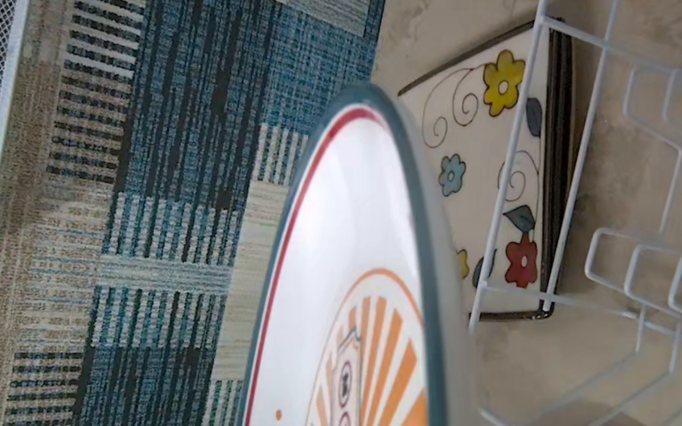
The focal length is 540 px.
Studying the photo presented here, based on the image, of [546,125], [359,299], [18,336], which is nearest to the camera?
[359,299]

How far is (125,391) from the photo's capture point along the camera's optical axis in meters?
0.74

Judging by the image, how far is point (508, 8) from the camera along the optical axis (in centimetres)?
48.9

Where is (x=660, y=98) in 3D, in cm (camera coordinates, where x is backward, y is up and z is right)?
(-33.2, 7.4, 21.7)

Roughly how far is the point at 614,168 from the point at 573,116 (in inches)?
1.91

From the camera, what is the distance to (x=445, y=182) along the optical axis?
48.1 centimetres

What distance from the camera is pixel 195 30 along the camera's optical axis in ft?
2.31

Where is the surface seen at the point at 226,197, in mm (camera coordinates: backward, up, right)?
(-752, 17, -135)

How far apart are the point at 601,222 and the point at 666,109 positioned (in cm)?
8.5

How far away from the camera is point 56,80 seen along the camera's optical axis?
2.176 ft

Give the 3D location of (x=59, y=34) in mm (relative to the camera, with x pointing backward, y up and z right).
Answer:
(-657, 171, -276)

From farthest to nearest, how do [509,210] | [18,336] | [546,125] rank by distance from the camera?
[18,336] > [509,210] > [546,125]

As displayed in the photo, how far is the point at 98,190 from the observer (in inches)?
27.35

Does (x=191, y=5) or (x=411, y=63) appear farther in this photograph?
(x=191, y=5)

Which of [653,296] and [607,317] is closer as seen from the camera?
[653,296]

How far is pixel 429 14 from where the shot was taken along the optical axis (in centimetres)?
61.4

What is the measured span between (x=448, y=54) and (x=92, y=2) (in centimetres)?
38.0

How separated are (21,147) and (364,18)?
423mm

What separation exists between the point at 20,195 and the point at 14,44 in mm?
159

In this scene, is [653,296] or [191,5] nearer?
[653,296]

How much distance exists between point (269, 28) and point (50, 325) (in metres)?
0.41

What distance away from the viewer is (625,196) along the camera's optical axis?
34.7 cm

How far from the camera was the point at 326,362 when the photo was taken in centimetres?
18.2
